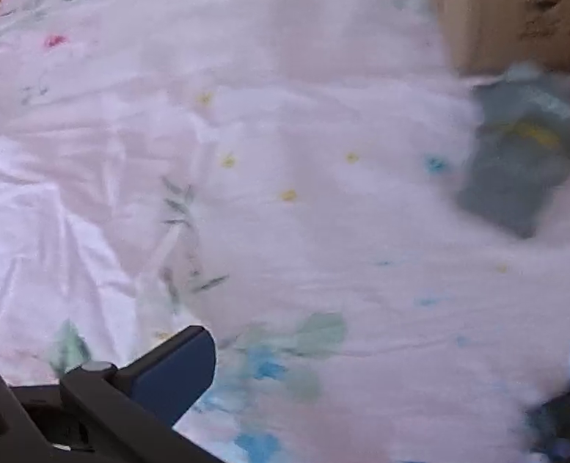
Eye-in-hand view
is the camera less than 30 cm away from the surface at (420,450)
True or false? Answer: True
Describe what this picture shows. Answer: A gripper reaches in from the lower left over a wrinkled, pale pink floral cloth, with a grey packet and part of a cardboard box on the right.
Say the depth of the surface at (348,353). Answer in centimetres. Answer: 19.7 cm
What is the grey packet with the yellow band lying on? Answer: The grey packet is lying on a pale pink floral cloth.
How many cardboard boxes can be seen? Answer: There is one cardboard box, partly in view.
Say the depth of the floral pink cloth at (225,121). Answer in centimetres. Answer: 25.8 cm
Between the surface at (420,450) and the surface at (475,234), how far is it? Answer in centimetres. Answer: 9.0 cm
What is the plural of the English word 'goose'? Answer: Geese
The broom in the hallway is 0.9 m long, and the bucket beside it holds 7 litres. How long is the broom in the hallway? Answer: 0.9 m
